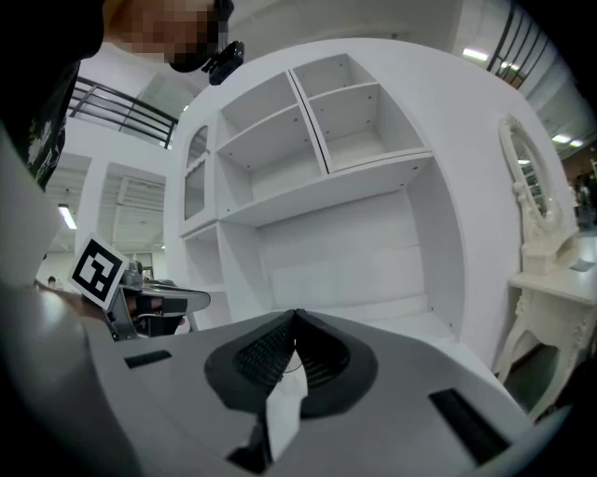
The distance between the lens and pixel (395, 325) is 38.3 cm.
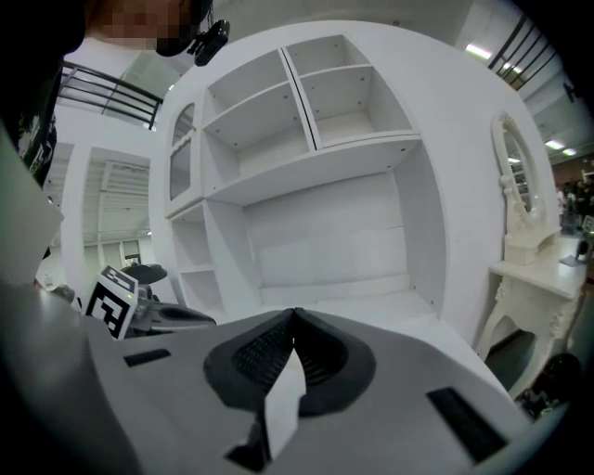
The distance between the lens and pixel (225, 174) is 53.9 cm.
